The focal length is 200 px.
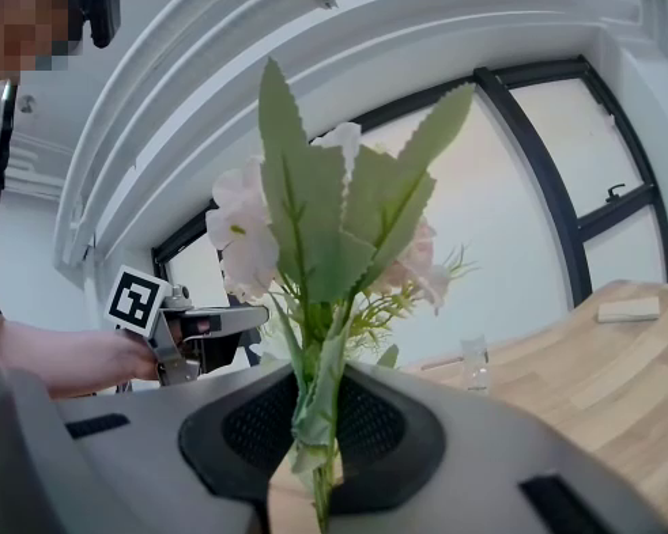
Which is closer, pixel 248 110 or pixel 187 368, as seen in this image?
pixel 187 368

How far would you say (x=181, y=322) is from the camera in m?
0.194

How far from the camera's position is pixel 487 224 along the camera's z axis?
809 mm

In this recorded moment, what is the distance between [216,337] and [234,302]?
3.242 feet

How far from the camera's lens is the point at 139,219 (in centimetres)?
110.1

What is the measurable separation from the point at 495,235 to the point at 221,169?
138.6 cm

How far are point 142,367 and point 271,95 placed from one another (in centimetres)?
29.0

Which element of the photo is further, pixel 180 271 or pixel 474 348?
pixel 180 271

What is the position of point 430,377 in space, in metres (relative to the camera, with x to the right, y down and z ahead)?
(0.262, 0.293, 0.496)

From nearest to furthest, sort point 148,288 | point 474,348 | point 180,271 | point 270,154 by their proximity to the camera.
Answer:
point 270,154
point 148,288
point 474,348
point 180,271

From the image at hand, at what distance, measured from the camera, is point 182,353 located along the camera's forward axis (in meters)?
0.198

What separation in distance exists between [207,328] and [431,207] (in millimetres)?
961

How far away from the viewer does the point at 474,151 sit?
80.6 centimetres

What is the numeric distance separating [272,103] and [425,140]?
6.7 centimetres

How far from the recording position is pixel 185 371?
186 mm

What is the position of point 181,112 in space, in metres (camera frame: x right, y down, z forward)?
(-0.725, -0.762, 0.691)

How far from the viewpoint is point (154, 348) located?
16.1 centimetres

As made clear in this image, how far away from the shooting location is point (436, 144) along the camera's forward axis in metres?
0.079

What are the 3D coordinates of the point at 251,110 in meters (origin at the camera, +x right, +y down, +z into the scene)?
(-0.374, -0.737, 0.771)

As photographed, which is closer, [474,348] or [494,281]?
[474,348]

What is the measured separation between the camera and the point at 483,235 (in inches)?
32.18

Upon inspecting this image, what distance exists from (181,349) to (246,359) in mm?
1112

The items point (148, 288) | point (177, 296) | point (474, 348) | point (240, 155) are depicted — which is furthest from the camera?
point (240, 155)
